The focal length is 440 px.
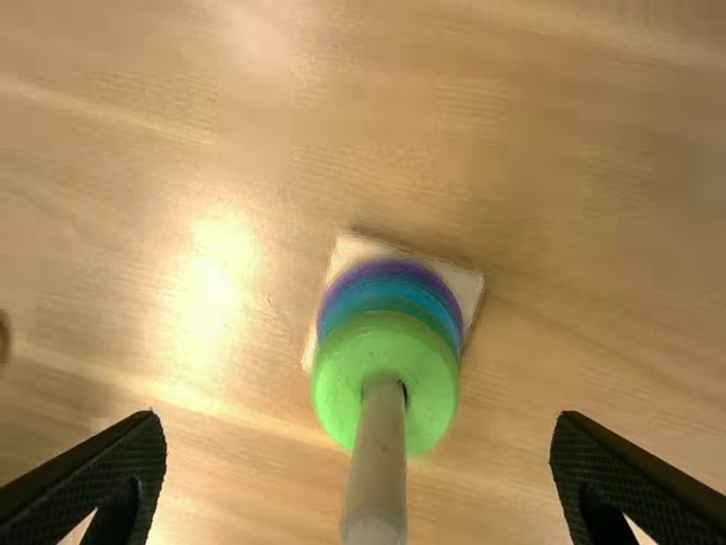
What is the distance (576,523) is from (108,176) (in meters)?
0.29

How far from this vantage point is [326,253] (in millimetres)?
264

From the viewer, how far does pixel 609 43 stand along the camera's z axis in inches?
9.19

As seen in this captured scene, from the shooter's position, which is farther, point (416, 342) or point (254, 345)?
point (254, 345)

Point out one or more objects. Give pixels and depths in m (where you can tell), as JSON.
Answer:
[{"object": "peg", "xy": [378, 470], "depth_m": 0.101}, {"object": "light green ring", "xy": [338, 391]}, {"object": "purple ring", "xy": [397, 268]}]

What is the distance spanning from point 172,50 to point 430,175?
16.5cm

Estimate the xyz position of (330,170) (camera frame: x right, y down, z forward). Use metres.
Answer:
(-0.015, -0.060, 0.256)

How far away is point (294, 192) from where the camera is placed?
26.0 centimetres

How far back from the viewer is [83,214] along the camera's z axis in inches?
10.73

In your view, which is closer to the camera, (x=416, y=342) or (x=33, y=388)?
(x=416, y=342)

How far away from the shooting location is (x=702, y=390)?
26.0 cm

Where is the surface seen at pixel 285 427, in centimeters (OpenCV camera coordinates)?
(-4.6, 9.9, 28.5)

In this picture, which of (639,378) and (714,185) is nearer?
(714,185)

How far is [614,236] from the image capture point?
250 millimetres

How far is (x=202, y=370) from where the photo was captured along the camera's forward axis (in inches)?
11.14

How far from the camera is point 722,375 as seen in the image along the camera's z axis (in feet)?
0.85

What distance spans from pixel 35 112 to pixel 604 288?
0.35m
